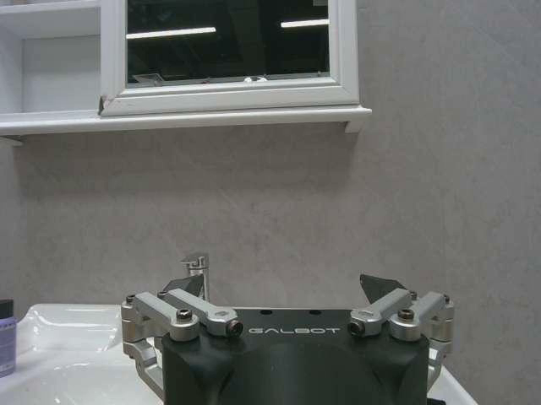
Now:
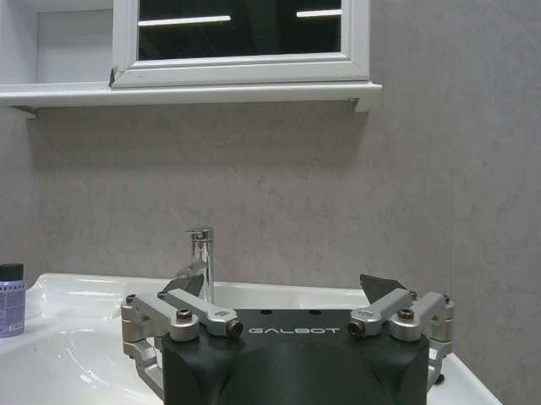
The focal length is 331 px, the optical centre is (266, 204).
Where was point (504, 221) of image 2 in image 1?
[495, 236]
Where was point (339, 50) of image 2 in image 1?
[327, 71]
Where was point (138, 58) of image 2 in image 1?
[126, 85]
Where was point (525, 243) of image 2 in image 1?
[516, 257]
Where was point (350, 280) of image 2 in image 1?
[346, 300]
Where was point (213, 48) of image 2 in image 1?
[202, 74]
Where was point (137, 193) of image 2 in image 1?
[129, 219]
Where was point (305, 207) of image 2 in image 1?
[299, 228]
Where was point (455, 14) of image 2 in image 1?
[438, 36]
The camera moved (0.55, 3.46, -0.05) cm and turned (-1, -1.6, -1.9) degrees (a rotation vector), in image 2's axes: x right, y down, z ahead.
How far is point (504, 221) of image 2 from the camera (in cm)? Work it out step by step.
Same point in image 1: (495, 236)
Lens distortion: small
Without the rotation = (495, 236) rotated by (1, 1.6, 1.9) degrees = (507, 239)
Parallax in y = 239 - 221 = 18 px
Pixels from centre = 239 - 204 = 35 px
Depth = (focal length * move down - pixels from centre * move ahead) / parallax = (331 * 3.46 - 35 * (-0.05)) / 18 = (1145.26 - (-1.75)) / 18 = 1147.01 / 18 = 63.7 cm
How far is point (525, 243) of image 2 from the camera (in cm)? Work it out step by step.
Same point in image 1: (516, 257)
Lens distortion: small
Without the rotation = (516, 257) rotated by (1, 1.6, 1.9) degrees = (528, 261)
Parallax in y = 261 - 243 = 18 px
Pixels from centre = 261 - 204 = 57 px
Depth = (focal length * move down - pixels from centre * move ahead) / parallax = (331 * 3.46 - 57 * (-0.05)) / 18 = (1145.26 - (-2.85)) / 18 = 1148.11 / 18 = 63.8 cm
